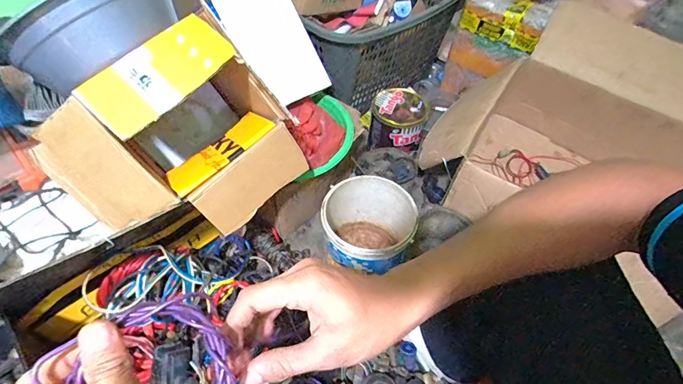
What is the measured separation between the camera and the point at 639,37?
2.573 feet

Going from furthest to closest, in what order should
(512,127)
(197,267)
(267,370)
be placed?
(512,127), (197,267), (267,370)

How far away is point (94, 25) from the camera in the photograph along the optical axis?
54.2 cm

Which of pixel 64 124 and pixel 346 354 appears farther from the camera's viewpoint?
pixel 64 124

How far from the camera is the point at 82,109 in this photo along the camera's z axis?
485 mm

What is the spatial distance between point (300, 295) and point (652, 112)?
0.953 metres

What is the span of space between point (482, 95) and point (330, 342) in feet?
2.500

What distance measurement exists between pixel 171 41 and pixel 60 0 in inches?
6.84

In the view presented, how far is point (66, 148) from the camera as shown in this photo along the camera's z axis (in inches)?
20.93

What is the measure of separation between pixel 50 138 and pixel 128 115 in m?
0.157

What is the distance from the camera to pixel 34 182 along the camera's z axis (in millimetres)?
659

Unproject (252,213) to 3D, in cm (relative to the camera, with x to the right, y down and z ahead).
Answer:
(-15.2, 3.6, 62.5)

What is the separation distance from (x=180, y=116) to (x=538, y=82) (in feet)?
2.639

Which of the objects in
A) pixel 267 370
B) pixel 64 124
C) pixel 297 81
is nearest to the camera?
pixel 267 370

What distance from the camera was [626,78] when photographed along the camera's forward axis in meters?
0.802

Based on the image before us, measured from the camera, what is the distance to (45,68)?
55.0 cm

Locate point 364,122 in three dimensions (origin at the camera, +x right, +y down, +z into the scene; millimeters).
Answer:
(69, -206, 1093)

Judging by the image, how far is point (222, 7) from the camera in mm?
764

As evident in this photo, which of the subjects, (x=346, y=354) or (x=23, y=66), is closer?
(x=346, y=354)

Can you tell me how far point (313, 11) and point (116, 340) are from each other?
0.840 meters

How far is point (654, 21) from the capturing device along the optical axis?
1.479m

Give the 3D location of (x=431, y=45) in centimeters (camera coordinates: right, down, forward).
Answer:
(26.2, -42.7, 107.1)

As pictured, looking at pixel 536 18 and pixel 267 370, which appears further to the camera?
pixel 536 18
